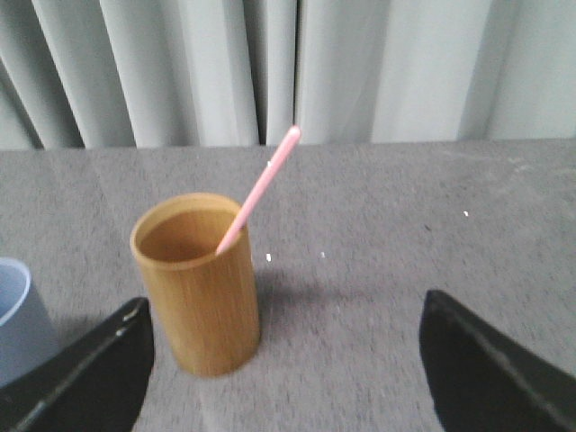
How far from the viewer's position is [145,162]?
63.5 centimetres

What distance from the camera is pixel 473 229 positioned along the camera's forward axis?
0.488 m

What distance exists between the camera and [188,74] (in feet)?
2.067

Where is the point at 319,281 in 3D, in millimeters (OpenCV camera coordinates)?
(35, 75, 441)

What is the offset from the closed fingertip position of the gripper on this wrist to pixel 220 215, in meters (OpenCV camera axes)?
(-0.053, -0.024, 0.226)

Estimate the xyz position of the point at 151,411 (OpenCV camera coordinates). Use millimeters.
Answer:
(-103, 159, 344)

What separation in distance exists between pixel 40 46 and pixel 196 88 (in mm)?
218

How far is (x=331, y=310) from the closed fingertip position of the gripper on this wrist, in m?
0.304

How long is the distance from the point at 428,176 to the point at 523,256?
0.522 ft

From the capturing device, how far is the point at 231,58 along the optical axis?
1.909 ft

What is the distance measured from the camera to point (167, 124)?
0.672m

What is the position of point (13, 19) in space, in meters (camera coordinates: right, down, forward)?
(-0.351, -0.241, 0.577)

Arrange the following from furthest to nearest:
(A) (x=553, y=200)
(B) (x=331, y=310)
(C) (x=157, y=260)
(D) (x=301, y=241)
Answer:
(A) (x=553, y=200) → (D) (x=301, y=241) → (B) (x=331, y=310) → (C) (x=157, y=260)

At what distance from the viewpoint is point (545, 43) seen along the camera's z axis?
22.86 inches

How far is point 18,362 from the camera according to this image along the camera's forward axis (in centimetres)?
30.9

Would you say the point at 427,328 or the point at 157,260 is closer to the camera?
the point at 427,328

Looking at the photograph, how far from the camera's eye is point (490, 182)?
55.6 centimetres

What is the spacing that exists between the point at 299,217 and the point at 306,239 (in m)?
0.041

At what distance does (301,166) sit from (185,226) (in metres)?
0.282

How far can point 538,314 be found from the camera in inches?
15.58

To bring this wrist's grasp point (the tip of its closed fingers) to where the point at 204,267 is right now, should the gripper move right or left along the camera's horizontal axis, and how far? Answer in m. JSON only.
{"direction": "left", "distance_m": 0.055}

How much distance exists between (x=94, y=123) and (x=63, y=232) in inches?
8.48

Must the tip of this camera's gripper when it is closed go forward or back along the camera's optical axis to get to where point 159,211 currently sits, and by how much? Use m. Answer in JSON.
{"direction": "forward", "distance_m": 0.220}

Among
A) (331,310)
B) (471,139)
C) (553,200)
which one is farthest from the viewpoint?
(471,139)

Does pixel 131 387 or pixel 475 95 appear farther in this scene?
pixel 475 95

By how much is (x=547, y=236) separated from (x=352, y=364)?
26.7cm

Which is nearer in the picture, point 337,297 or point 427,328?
point 427,328
